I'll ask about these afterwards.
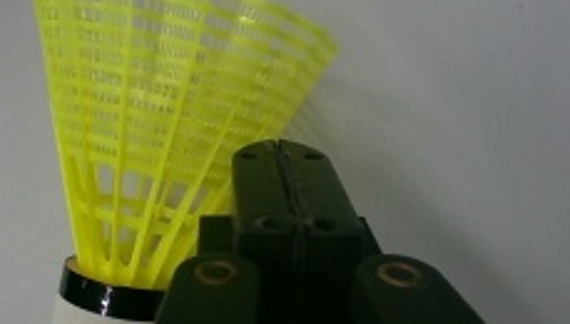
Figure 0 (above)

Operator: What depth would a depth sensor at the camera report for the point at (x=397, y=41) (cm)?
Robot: 14.1 centimeters
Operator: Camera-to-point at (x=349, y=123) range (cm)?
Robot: 13.6 centimeters
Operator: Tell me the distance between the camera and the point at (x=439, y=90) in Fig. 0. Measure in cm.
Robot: 13.6 centimeters
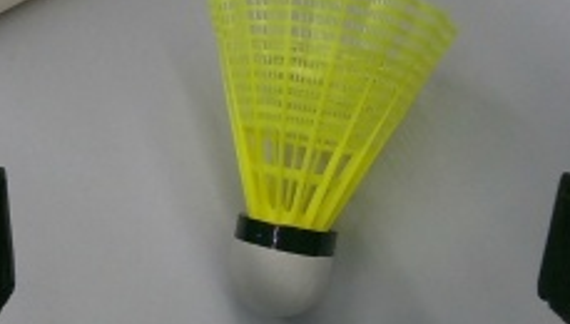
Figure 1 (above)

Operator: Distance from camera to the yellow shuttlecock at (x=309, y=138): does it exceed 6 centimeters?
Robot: yes
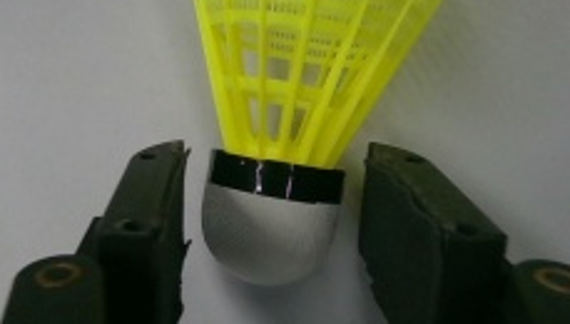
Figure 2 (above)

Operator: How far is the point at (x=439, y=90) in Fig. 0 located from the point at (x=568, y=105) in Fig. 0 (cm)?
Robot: 2.8 centimeters
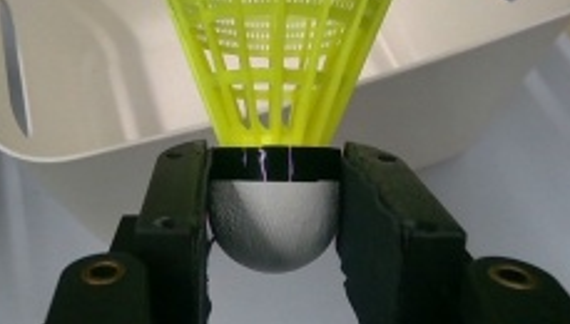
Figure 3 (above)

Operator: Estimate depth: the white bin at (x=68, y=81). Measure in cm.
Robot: 32.1 centimeters
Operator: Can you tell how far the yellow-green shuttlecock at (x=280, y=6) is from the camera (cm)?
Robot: 8.8 centimeters
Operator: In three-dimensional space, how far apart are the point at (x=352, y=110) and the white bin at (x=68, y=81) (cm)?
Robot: 19.4 centimeters
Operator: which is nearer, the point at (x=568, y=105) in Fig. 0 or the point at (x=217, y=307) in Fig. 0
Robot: the point at (x=217, y=307) in Fig. 0
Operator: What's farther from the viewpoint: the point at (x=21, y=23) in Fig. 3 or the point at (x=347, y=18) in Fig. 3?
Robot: the point at (x=21, y=23) in Fig. 3
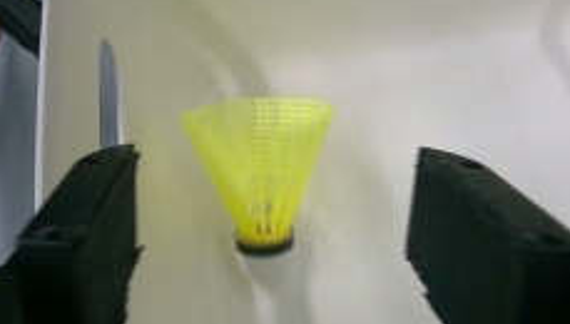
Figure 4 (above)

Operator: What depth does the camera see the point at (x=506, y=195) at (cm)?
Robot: 8.8 centimeters
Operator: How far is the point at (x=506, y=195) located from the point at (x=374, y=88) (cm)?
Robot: 21.4 centimeters
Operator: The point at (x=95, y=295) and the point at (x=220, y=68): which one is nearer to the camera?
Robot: the point at (x=95, y=295)
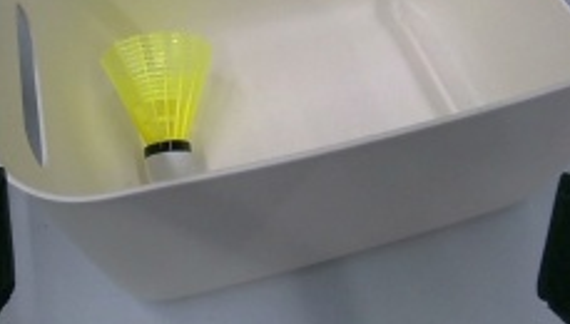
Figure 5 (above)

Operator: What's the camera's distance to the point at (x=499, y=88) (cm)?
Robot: 32.5 centimeters
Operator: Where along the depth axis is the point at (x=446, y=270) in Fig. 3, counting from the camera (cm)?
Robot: 7.5 centimeters
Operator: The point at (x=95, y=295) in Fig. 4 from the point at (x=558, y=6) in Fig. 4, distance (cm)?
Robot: 29.6 centimeters
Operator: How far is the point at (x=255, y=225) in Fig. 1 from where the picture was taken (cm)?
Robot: 13.6 centimeters
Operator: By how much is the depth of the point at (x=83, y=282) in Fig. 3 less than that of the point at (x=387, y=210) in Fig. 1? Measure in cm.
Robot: 9.8 centimeters
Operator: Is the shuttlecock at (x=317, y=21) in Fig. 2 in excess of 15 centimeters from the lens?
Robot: no
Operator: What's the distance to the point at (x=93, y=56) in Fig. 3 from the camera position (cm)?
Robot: 36.1 centimeters
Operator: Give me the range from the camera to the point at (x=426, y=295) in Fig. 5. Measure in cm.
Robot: 29.2 centimeters
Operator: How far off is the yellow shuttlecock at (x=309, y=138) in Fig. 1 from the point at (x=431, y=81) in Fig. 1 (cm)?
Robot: 5.9 centimeters
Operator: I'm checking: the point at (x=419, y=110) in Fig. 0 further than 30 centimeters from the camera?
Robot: no
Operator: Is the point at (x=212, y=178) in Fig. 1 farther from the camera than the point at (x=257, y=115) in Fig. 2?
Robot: yes
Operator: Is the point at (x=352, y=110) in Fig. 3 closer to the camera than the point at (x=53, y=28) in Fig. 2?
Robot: no
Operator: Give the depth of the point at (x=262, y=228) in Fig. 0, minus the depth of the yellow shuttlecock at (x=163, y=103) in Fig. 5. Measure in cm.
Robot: -22.3 centimeters
